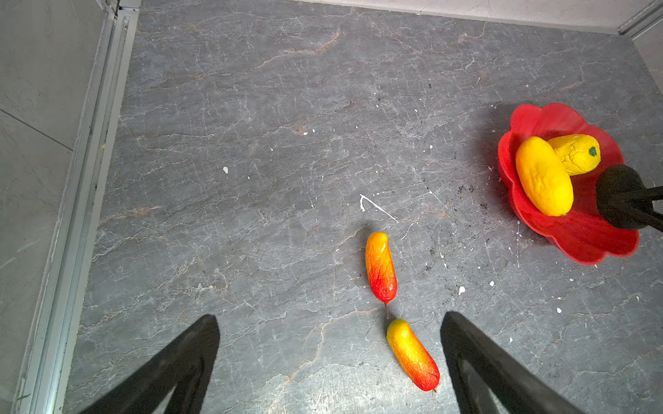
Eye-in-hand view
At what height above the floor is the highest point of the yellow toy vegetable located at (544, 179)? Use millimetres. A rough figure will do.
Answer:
The top of the yellow toy vegetable located at (544, 179) is 54 millimetres above the floor.
